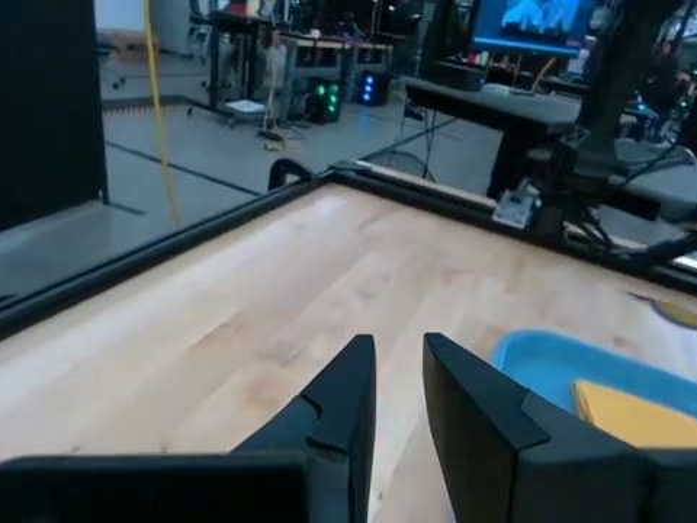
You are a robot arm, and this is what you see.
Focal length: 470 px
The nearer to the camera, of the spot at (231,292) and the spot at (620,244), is the spot at (231,292).
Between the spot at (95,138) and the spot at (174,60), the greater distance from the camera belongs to the spot at (174,60).
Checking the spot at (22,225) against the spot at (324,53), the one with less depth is the spot at (22,225).
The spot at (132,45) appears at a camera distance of 5.53 m.
